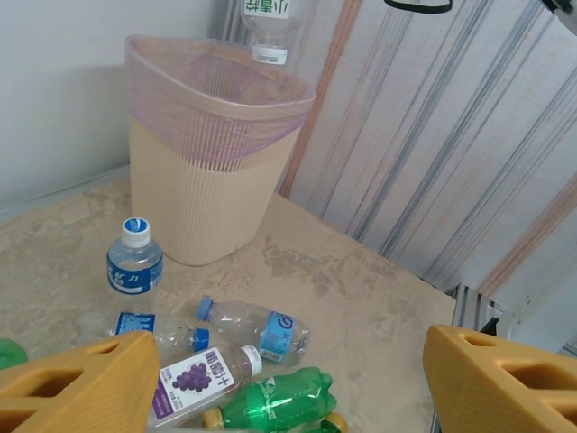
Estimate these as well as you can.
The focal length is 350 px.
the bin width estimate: 250 mm.
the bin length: 368 mm.
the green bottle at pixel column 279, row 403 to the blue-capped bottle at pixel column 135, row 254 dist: 237 mm.
